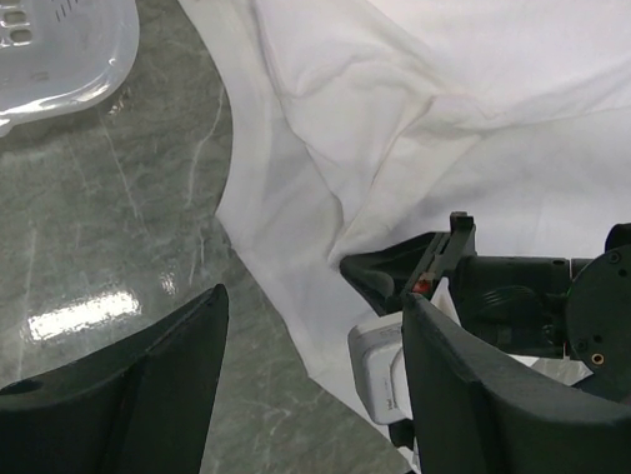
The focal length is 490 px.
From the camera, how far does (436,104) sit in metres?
0.404

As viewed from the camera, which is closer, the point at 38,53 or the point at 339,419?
the point at 38,53

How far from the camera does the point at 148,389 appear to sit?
89 millimetres

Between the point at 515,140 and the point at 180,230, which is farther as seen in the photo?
the point at 515,140

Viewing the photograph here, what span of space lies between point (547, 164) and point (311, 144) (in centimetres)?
24.9

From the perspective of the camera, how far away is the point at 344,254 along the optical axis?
0.395m

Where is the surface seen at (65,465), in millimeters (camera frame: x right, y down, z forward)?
(-32, 30, 63)

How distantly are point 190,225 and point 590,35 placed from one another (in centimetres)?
41.2

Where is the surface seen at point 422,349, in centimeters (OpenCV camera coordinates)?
(2.6, 2.8, 11.9)

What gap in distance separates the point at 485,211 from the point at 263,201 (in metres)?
0.214

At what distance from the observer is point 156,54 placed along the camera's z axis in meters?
0.316

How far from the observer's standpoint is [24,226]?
0.305 m

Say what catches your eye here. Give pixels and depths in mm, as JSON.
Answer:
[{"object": "white t-shirt", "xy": [460, 91], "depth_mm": 412}]

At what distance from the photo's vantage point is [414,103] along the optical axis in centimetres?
39.6

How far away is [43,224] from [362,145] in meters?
0.229

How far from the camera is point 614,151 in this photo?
50.1 centimetres

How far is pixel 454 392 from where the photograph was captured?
0.286ft
